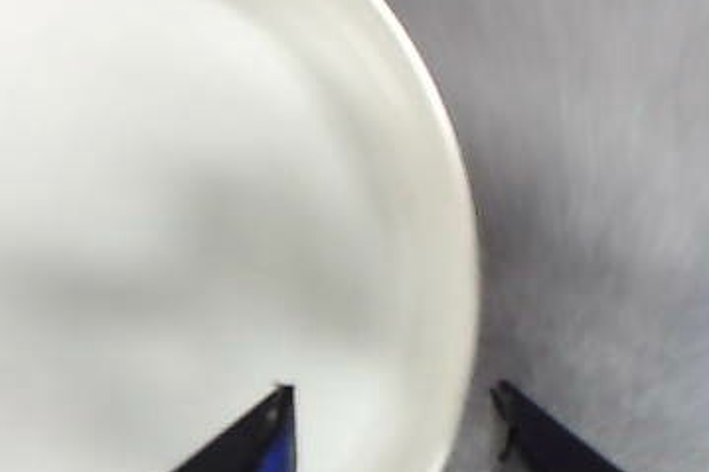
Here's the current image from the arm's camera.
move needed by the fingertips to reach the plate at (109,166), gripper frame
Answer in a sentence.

The hand-frame displacement from the fingertips to the plate is 7.6 cm to the left, 0.4 cm up and 12.2 cm forward.

